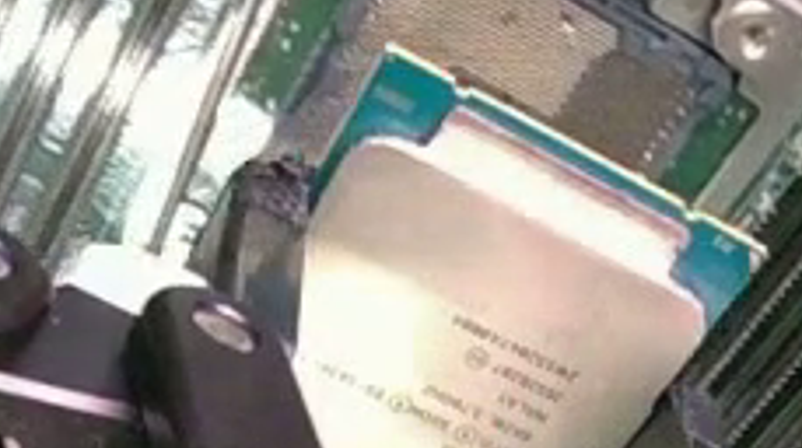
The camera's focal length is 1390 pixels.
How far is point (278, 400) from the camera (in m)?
0.107
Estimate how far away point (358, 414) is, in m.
0.152
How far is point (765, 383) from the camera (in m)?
0.217
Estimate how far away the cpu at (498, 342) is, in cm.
15.5
